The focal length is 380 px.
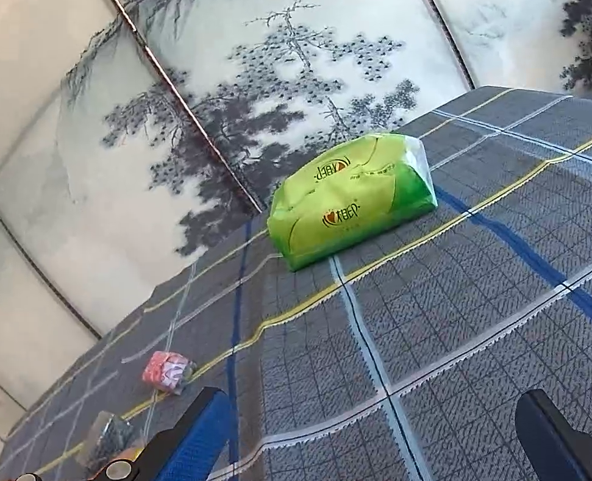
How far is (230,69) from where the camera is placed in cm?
60.4

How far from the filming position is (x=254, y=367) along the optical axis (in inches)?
9.84

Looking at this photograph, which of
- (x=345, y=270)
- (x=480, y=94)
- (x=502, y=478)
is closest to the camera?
(x=502, y=478)

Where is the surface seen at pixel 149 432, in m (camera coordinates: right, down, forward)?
(-0.131, 0.153, 0.269)

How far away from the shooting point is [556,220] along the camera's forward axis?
18.6 centimetres

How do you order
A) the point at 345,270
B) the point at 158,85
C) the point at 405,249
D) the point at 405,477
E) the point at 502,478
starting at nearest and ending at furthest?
the point at 502,478, the point at 405,477, the point at 405,249, the point at 345,270, the point at 158,85

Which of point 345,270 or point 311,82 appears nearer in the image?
point 345,270

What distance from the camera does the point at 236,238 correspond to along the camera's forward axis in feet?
1.752

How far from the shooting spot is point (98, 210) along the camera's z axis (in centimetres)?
67.9

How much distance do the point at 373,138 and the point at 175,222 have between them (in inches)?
19.37

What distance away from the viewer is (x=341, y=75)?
63.7 centimetres

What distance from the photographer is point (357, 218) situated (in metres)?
0.286

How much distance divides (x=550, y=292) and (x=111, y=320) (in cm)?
85.2

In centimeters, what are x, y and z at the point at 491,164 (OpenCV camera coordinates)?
(16.4, -7.0, 28.6)

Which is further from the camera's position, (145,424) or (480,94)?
(480,94)

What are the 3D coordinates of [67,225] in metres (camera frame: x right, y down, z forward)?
(-0.485, -0.046, 0.684)

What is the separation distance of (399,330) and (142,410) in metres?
0.256

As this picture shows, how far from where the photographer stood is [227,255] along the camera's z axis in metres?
0.498

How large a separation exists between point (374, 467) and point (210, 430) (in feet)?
0.274

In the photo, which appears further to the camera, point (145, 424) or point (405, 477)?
point (145, 424)

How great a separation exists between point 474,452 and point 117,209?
0.722 metres

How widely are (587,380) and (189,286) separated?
1.531 feet

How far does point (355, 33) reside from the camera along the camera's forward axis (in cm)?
61.1
